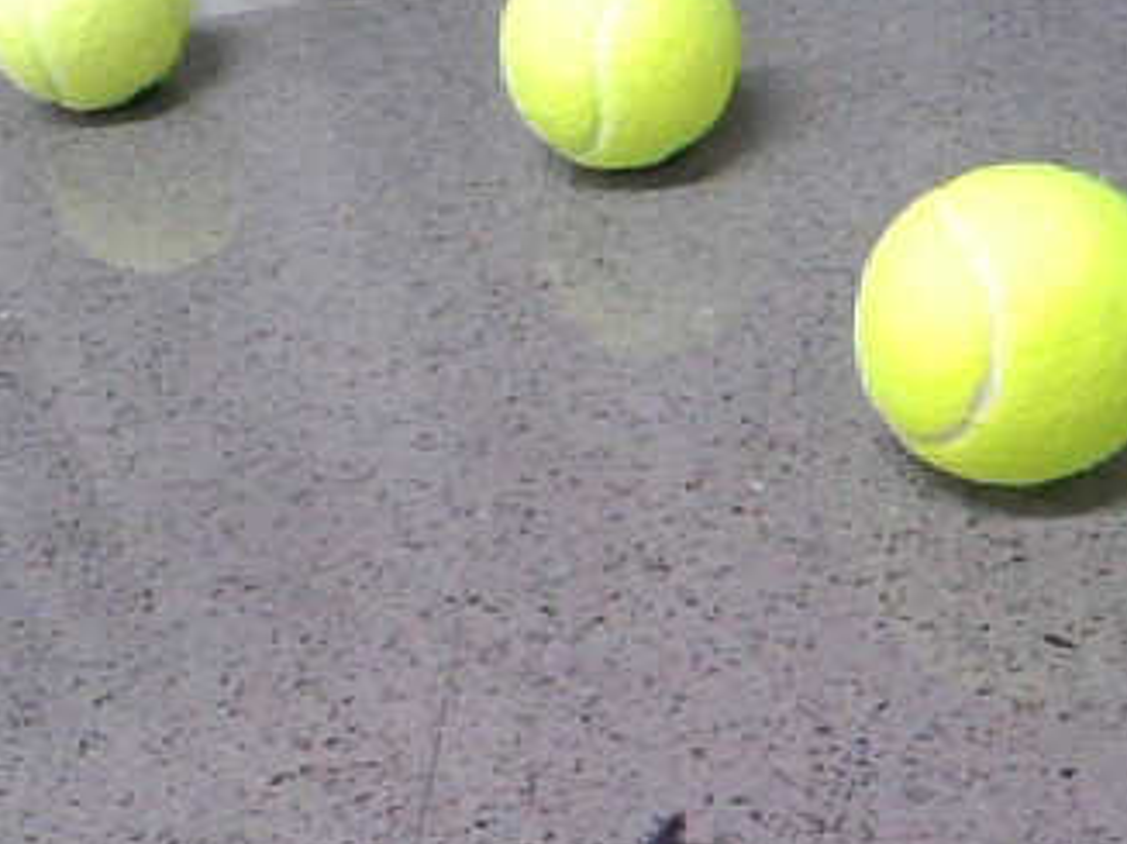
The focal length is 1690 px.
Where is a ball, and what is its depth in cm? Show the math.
Position in the image: (1025, 301)
Edges: (1021, 163), (1021, 484)
Size in pixels = 484 − 163 = 321 px
Real size ≈ 6.5 cm
Depth = focal length × real size / size in pixels = 1690 × 6.5 / 321 = 34.2 cm
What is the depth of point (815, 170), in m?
0.486
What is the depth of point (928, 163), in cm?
47.8
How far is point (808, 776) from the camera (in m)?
0.315
